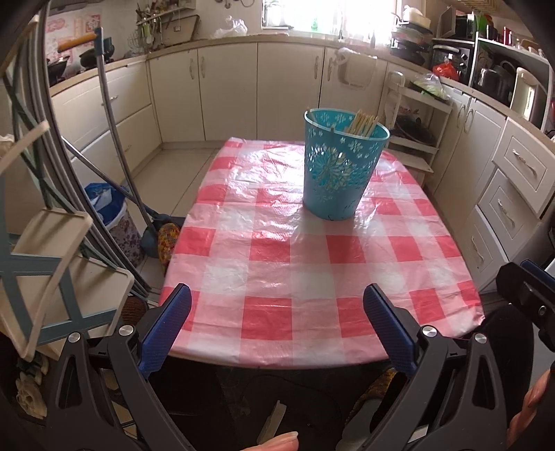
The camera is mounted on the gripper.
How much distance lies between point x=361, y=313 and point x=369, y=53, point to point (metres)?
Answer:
Close to 1.261m.
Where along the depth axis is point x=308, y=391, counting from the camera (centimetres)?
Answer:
Somewhere near 46.4cm.
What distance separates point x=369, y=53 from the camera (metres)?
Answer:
Estimated at 0.797m.
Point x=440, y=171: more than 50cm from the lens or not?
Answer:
Yes
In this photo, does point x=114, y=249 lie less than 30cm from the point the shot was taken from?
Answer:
No
